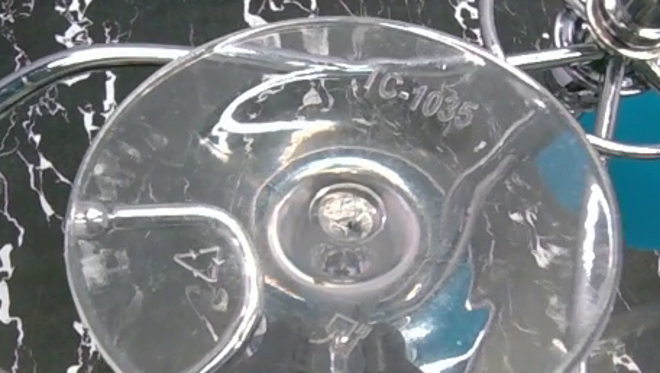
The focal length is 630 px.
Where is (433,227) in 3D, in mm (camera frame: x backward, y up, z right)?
(-82, -6, 14)

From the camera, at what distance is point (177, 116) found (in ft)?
0.28

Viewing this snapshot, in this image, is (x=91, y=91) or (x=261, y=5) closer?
(x=91, y=91)

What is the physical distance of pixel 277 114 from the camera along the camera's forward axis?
0.09 m

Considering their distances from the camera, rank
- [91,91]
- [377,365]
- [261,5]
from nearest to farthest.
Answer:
[377,365] < [91,91] < [261,5]

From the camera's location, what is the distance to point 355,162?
0.09 meters

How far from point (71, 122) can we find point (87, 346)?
0.519 feet

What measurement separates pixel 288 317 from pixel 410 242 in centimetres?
1.9

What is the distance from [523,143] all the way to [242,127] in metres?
0.04

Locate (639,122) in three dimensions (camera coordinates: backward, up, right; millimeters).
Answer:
(-216, 22, 107)

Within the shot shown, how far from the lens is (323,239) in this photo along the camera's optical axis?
8.2 centimetres

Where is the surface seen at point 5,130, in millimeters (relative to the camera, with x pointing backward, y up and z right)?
(-441, 37, -223)

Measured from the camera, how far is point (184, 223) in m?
0.08

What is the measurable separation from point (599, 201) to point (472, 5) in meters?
0.48

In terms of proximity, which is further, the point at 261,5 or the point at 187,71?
the point at 261,5

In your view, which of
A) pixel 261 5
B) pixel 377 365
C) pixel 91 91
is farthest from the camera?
pixel 261 5

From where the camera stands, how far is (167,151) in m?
0.08

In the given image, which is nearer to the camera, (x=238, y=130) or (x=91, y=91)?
(x=238, y=130)

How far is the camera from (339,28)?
9.1 cm

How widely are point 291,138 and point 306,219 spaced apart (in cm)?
1.2

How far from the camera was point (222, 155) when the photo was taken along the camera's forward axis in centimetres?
8.5

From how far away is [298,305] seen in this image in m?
0.08
